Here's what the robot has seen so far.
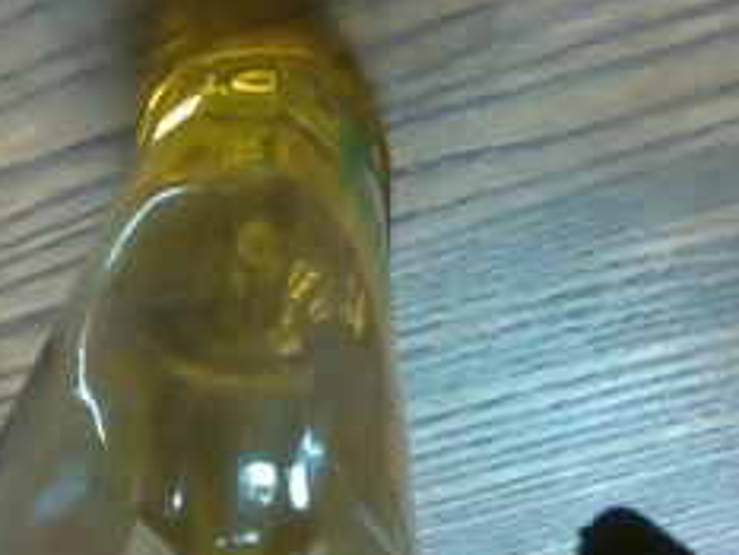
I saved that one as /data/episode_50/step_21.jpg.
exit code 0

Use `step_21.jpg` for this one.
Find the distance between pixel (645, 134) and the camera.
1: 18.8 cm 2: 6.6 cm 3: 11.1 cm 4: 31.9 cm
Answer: 1
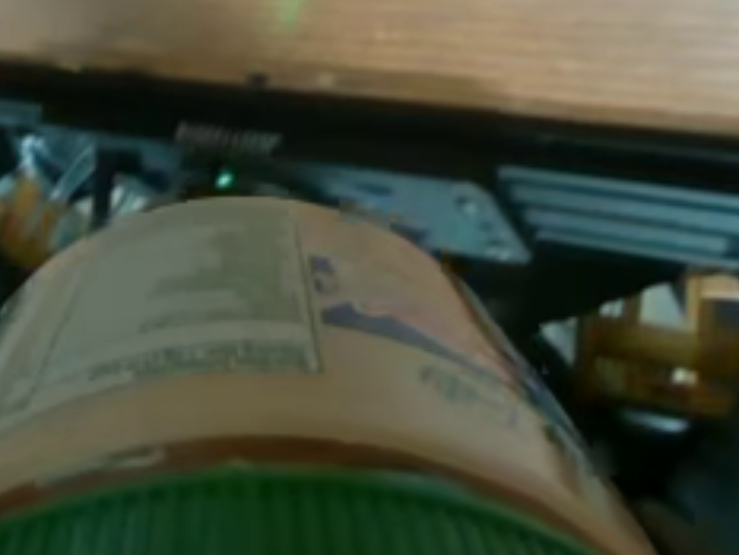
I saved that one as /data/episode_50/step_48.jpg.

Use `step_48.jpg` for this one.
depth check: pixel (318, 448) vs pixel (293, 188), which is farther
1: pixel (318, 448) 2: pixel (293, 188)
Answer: 2
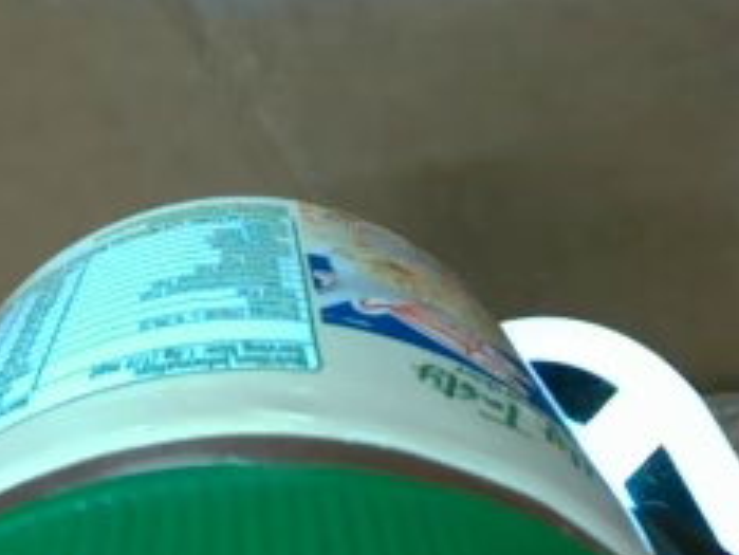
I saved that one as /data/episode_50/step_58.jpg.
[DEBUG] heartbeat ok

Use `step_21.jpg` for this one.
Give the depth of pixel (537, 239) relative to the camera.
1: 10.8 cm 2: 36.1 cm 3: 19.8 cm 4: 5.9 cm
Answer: 3
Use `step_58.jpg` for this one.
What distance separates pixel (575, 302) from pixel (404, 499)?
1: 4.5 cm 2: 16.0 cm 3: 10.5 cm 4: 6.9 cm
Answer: 2
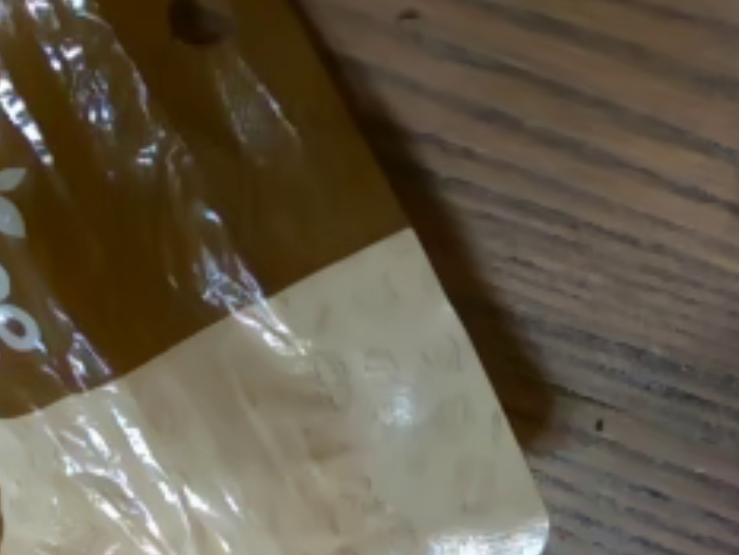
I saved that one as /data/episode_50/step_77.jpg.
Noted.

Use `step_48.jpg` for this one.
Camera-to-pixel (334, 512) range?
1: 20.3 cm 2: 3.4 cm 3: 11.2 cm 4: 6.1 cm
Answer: 4
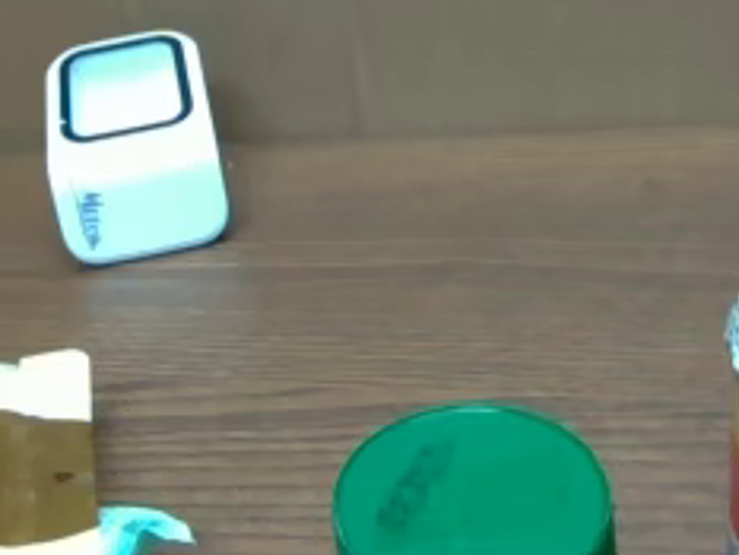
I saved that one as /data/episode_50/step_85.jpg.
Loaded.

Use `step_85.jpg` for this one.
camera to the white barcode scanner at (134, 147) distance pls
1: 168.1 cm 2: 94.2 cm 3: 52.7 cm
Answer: 3
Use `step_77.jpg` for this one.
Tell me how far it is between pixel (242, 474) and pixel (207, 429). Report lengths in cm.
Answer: 0.8 cm
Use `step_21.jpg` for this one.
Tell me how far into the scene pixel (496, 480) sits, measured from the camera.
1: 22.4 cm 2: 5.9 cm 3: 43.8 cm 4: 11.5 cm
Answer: 1
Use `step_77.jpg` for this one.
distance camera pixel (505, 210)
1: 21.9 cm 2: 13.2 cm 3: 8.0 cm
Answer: 2
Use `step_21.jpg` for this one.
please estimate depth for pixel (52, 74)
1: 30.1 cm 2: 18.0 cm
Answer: 2
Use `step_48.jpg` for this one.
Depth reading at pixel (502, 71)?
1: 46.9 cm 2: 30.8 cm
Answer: 2
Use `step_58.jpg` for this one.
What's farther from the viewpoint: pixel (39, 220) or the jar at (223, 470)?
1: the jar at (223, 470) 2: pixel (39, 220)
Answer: 2
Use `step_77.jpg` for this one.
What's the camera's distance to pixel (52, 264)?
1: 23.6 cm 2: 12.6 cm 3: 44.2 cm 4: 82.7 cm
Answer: 2
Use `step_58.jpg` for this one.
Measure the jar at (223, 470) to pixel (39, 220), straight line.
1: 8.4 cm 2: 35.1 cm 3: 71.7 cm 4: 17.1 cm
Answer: 4
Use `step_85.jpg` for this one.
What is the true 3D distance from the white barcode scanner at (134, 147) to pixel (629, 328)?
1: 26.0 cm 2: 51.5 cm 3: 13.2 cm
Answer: 1
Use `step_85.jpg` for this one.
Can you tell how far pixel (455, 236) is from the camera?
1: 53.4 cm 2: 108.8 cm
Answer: 1
